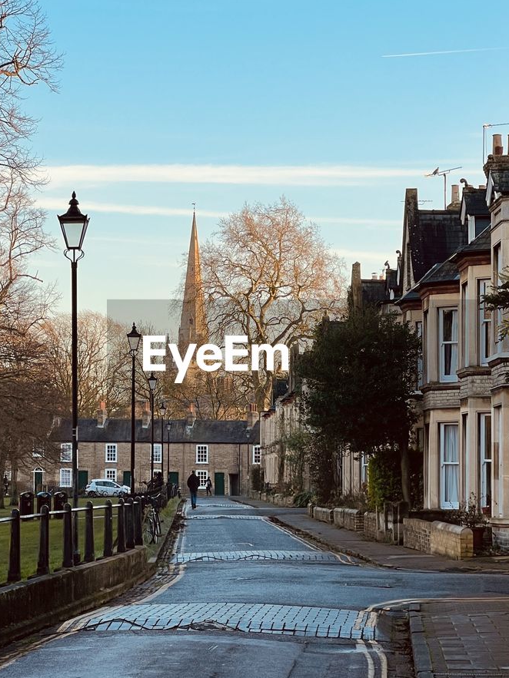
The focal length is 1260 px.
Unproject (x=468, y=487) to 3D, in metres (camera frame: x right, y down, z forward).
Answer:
(5.54, 3.84, 32.79)

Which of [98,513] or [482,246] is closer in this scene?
[98,513]

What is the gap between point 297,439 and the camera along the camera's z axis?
2435 inches

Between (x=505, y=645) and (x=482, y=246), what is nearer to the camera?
(x=505, y=645)

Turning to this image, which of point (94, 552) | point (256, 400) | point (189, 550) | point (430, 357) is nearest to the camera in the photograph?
point (94, 552)

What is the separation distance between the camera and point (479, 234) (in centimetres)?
3404

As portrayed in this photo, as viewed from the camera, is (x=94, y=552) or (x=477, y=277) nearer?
(x=94, y=552)

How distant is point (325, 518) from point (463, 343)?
604 inches

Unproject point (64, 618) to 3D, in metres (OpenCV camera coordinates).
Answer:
(-2.32, 3.42, 15.31)

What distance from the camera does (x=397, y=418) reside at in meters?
39.4

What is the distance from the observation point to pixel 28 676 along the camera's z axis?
34.1ft

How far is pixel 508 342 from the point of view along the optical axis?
29.5 meters

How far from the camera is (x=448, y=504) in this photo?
119 ft

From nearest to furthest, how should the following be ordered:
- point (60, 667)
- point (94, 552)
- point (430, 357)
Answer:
point (60, 667), point (94, 552), point (430, 357)

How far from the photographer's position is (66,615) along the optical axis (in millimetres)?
15541

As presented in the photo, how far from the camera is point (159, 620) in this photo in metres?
14.4

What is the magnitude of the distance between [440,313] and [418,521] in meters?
7.17

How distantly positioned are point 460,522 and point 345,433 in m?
9.37

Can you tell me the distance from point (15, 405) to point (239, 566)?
15587 mm

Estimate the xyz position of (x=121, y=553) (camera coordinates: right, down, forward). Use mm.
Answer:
(-2262, 3639, 21294)

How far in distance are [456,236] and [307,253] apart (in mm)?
27513

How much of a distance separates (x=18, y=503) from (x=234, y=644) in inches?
2397

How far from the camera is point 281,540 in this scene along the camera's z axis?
3494cm
